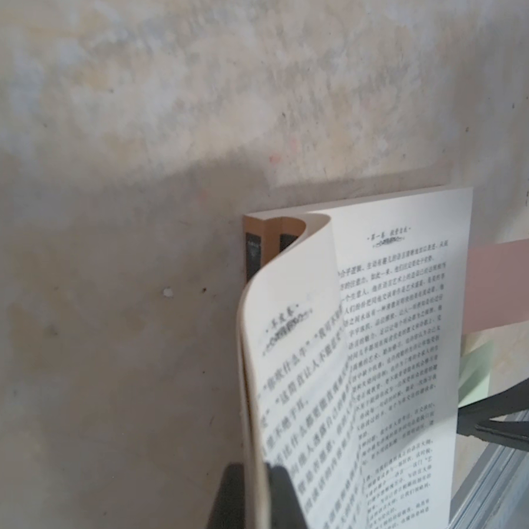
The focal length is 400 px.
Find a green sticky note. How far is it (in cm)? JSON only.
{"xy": [477, 380], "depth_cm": 30.7}
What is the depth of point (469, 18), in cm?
20.5
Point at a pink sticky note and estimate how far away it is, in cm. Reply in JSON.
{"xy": [502, 281], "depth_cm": 23.9}
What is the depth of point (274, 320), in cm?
9.9
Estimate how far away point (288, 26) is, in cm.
14.0
